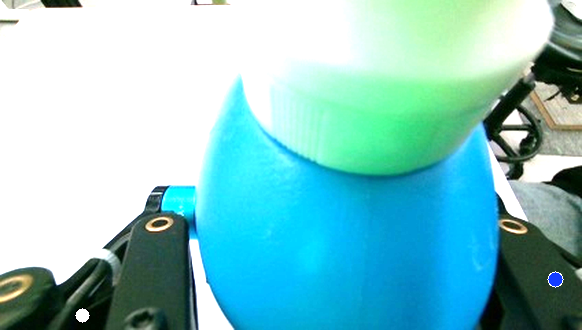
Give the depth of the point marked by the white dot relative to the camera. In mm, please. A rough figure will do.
65
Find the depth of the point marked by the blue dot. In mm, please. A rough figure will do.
64
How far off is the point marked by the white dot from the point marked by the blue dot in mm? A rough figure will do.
103
